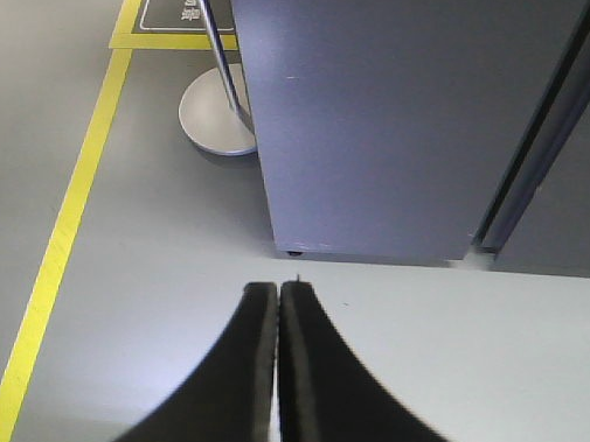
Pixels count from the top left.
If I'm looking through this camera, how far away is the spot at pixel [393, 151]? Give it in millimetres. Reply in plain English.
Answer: The spot at pixel [393, 151] has a depth from the camera of 830 millimeters.
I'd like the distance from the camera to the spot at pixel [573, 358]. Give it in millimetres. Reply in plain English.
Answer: From the lens, the spot at pixel [573, 358] is about 1056 millimeters away.
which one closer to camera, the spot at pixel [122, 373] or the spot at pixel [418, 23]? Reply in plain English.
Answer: In this photo, of the spot at pixel [122, 373] and the spot at pixel [418, 23], the one closer to the camera is the spot at pixel [418, 23].
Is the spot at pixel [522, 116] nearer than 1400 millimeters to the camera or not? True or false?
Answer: True.
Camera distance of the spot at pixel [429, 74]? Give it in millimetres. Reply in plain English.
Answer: Relative to the camera, the spot at pixel [429, 74] sits at a depth of 691 millimeters.
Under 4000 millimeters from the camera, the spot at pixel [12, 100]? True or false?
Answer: True.
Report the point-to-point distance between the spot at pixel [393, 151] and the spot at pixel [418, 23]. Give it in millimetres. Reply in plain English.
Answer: Taking depth into account, the spot at pixel [393, 151] and the spot at pixel [418, 23] are 236 millimeters apart.
